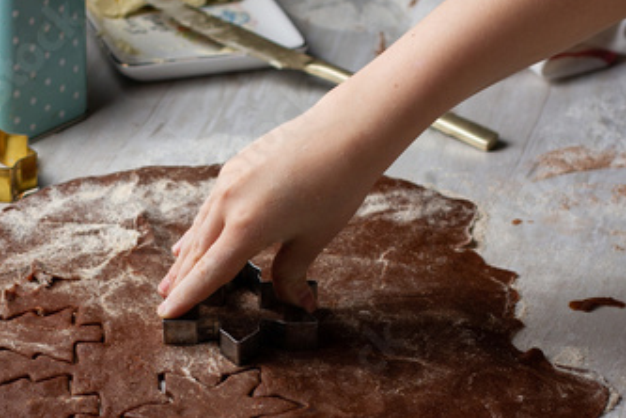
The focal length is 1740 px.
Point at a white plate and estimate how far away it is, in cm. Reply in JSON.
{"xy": [187, 48], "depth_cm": 102.1}
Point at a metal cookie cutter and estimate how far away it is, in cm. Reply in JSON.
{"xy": [247, 339], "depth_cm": 78.8}
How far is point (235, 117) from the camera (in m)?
0.981
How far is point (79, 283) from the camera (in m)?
0.837
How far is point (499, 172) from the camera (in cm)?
93.8
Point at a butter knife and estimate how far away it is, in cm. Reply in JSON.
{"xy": [296, 61], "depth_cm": 99.5}
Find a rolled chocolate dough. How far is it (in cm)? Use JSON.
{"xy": [200, 411], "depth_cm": 77.1}
